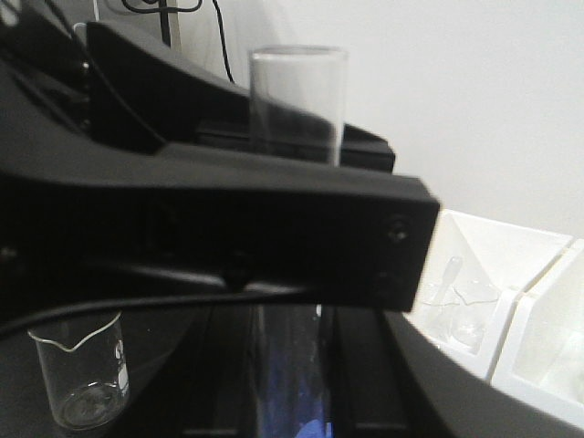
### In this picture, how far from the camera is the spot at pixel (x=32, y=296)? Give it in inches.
2.5 inches

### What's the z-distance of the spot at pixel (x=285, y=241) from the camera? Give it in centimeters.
6.7 centimeters

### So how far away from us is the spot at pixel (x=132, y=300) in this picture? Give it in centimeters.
6.5 centimeters

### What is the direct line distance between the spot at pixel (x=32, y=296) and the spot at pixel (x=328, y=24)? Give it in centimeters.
78.5 centimeters

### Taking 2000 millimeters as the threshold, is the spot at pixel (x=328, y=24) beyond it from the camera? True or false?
false

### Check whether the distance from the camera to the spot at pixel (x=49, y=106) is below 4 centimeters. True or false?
false

